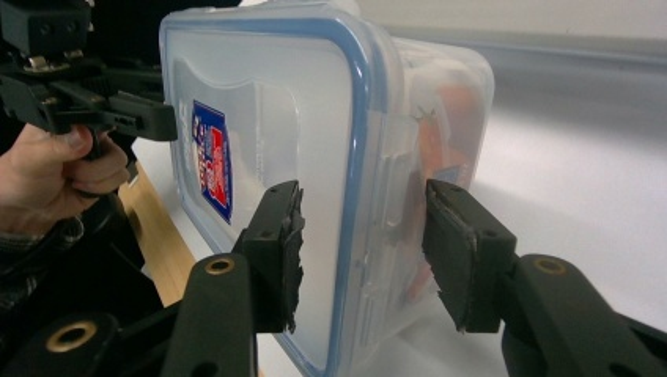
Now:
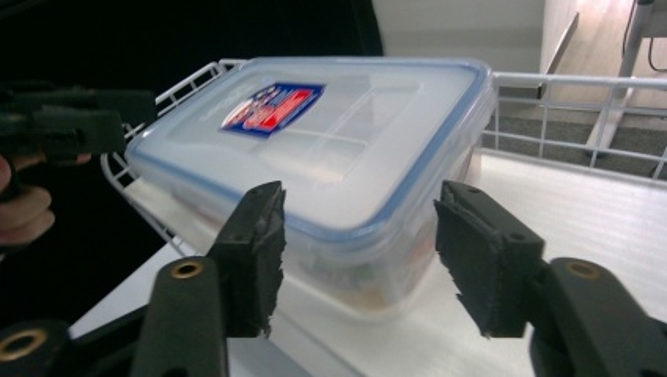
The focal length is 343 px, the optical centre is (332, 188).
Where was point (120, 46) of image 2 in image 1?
out of view
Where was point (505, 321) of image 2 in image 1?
on the gripper
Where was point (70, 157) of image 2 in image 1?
moved
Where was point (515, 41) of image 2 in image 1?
out of view
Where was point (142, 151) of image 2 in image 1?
moved
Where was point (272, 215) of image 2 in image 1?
on the gripper
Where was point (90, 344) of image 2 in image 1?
on the gripper
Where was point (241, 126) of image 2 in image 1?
moved
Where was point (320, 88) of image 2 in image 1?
moved
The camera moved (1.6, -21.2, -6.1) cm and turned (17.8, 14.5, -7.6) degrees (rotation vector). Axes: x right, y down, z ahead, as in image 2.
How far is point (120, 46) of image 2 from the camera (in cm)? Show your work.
Same point in image 1: out of view, so can't triangulate
Depth ≈ 100.0 cm
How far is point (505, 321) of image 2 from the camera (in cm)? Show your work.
Same point in image 1: it moves with the camera, so can't triangulate
Depth ≈ 7.4 cm
